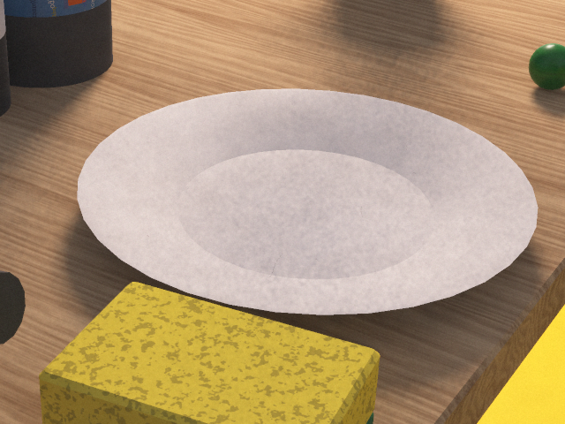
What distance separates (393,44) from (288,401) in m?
0.383

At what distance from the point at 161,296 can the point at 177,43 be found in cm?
31.1

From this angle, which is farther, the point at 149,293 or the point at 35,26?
the point at 35,26

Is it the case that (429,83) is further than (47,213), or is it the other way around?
(429,83)

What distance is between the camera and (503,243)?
497 mm

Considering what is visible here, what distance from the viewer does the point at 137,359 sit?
392mm

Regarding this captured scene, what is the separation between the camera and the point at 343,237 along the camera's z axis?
517mm

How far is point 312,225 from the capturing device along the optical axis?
52.5 cm

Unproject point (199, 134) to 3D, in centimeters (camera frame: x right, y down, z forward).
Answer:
(-4.0, -3.7, 58.1)

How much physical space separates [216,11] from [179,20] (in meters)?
0.028

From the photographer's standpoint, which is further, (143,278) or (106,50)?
(106,50)

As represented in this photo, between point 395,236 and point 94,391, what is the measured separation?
0.184 m

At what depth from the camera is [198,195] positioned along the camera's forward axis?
543 mm

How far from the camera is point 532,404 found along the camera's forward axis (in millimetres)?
1686

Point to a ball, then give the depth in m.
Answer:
(548, 66), 0.655 m

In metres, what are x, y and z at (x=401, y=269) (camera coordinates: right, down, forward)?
(0.048, 0.024, 0.491)

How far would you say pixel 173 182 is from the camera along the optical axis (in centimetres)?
54.9

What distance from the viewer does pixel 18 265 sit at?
495 millimetres
